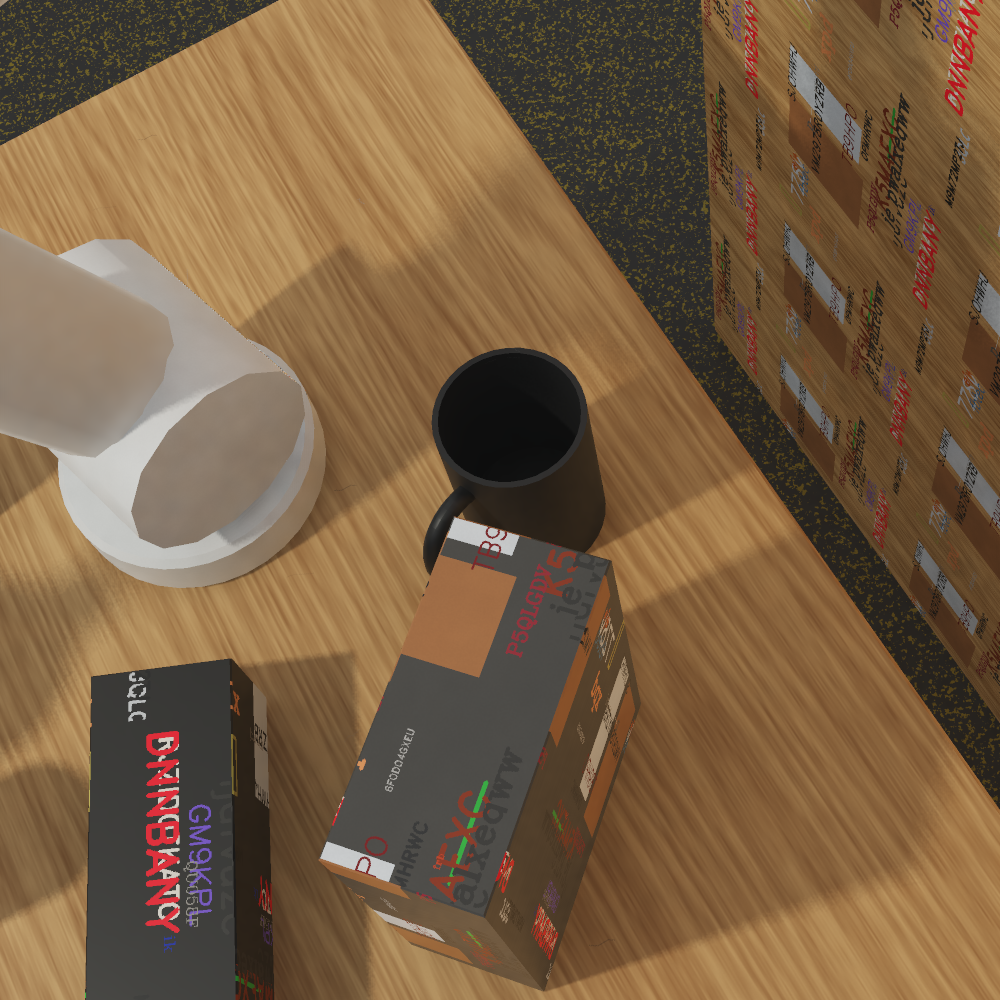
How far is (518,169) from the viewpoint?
0.978 metres

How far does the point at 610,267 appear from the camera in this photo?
0.942 meters

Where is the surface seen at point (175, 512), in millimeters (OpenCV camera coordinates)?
(-159, 6, 817)

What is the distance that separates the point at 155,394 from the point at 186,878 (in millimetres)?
223

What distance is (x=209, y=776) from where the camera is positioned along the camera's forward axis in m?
0.782

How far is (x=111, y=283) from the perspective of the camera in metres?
0.782

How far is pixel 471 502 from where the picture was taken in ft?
2.651

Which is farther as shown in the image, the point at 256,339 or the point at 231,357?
the point at 256,339

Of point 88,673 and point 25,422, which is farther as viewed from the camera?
point 88,673

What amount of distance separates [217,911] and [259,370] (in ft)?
0.825

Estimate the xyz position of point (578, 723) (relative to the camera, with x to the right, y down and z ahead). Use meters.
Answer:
(0.032, 0.092, 0.687)

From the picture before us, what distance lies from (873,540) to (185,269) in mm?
851

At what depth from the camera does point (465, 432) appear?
2.773ft

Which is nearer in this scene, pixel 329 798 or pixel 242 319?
pixel 329 798

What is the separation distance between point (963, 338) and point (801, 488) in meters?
0.514

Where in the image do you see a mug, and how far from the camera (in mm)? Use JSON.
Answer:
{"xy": [516, 440], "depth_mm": 887}

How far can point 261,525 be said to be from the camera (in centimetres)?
86.8

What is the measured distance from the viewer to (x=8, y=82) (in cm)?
202.0
